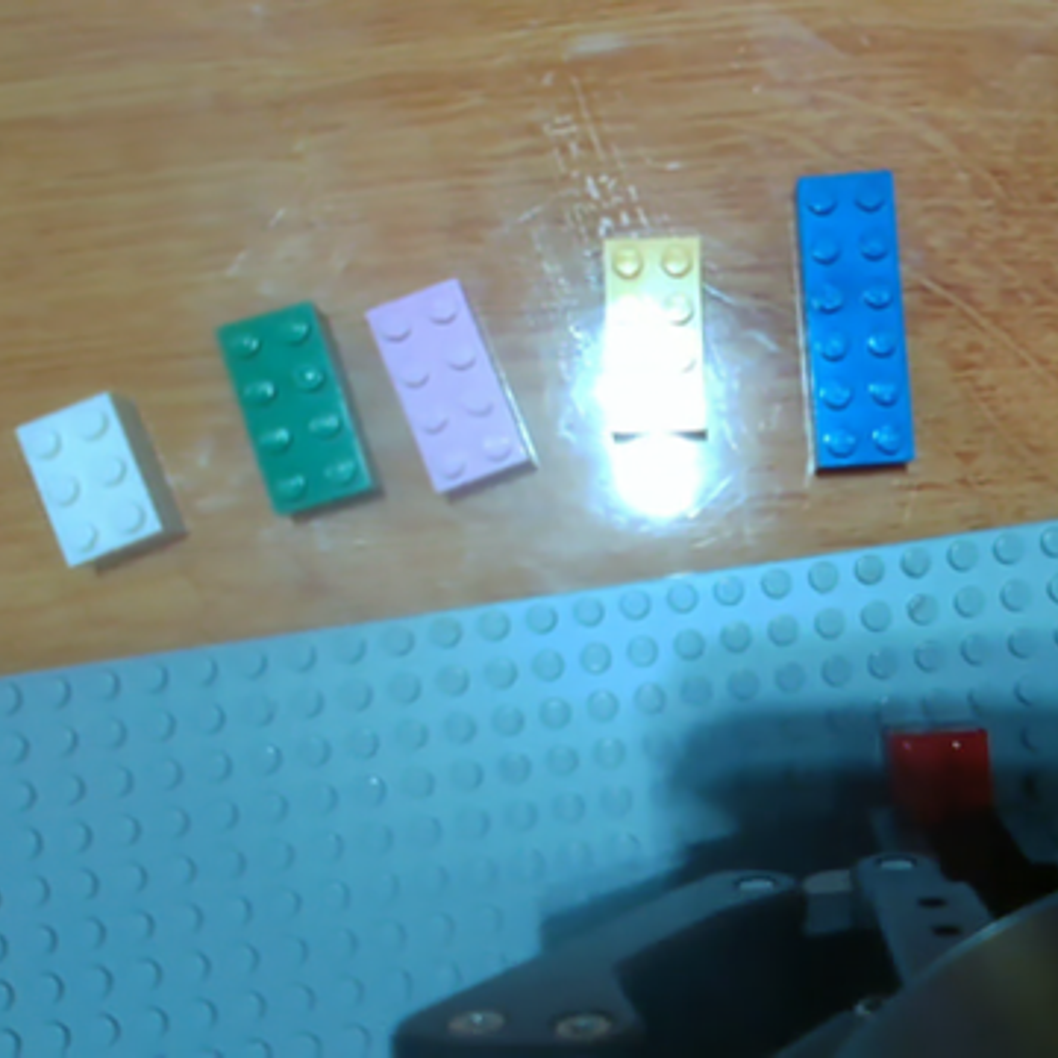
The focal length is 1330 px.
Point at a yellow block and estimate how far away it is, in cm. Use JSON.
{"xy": [656, 327], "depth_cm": 22.0}
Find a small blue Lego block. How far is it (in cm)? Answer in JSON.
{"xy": [844, 245], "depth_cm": 22.1}
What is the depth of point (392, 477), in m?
0.227
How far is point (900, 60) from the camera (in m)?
0.232
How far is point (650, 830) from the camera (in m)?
0.222
